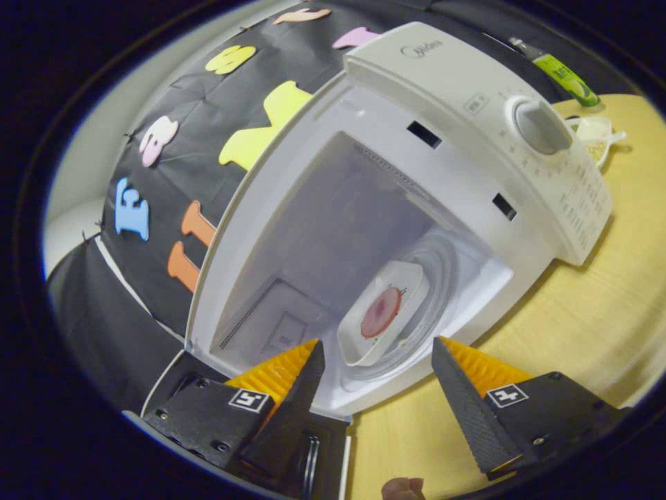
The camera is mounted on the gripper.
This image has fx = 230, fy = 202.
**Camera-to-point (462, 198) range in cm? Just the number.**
13.1

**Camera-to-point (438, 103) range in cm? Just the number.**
8.7

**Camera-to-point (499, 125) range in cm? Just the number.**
8.1

